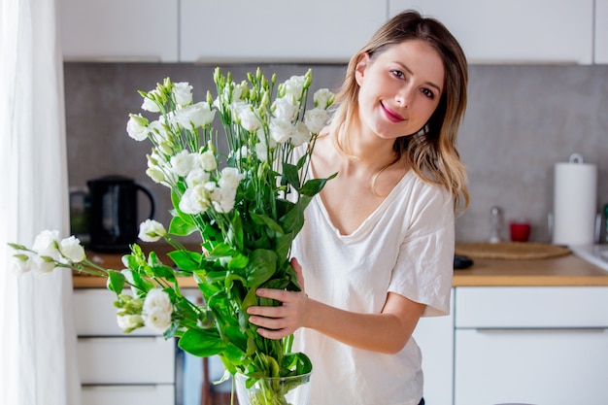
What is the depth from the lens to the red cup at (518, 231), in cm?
320.5
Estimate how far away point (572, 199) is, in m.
3.107
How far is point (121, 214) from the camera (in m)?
2.900
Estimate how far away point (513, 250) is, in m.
3.031
